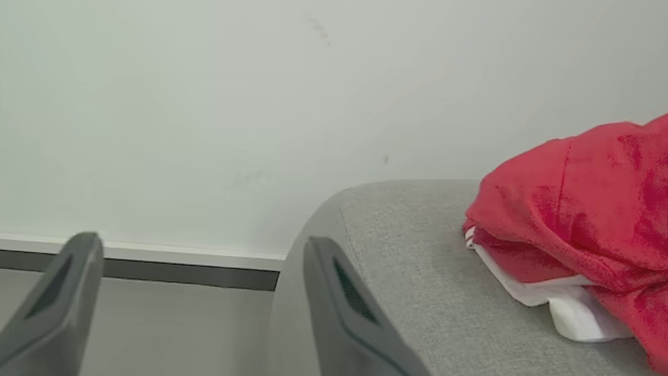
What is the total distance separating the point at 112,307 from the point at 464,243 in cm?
56.7

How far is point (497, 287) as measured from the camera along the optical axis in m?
0.366

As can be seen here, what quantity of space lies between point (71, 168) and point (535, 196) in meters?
0.629

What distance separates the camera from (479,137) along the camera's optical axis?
0.786 meters

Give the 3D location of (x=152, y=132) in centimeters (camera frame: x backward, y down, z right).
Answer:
(-70.5, -8.1, -25.6)

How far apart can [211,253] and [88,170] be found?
23.2cm

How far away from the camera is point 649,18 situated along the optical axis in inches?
28.99

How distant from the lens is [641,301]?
0.312m

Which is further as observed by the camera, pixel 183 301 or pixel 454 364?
pixel 183 301

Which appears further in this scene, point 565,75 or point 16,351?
point 565,75

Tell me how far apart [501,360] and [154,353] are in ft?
1.732

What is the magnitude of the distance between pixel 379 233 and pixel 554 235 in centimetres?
14.7

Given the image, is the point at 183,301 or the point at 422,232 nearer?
the point at 422,232

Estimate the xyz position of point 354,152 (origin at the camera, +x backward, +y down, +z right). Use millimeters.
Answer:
(-769, -51, 26)

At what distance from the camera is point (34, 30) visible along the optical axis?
2.017 ft

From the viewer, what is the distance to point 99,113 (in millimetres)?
679

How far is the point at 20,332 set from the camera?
7.0 cm

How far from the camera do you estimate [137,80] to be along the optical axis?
66.8cm

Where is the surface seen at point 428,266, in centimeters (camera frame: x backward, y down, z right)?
(-38.9, 5.6, 6.4)

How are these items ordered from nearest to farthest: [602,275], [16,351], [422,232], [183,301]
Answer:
[16,351] → [602,275] → [422,232] → [183,301]

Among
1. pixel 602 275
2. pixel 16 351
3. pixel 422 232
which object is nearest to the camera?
pixel 16 351

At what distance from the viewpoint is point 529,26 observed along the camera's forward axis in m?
0.722

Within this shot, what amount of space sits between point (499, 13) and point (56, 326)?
72.0 centimetres
